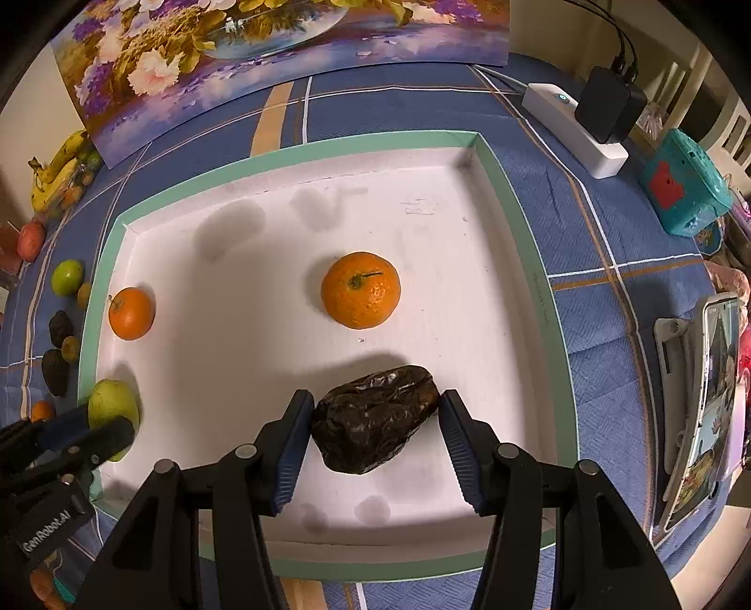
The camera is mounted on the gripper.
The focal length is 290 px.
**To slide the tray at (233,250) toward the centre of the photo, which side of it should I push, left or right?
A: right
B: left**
B

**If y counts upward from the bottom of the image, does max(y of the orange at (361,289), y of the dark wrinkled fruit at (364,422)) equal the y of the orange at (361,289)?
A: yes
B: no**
A

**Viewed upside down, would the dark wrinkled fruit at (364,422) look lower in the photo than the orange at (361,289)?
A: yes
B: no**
B

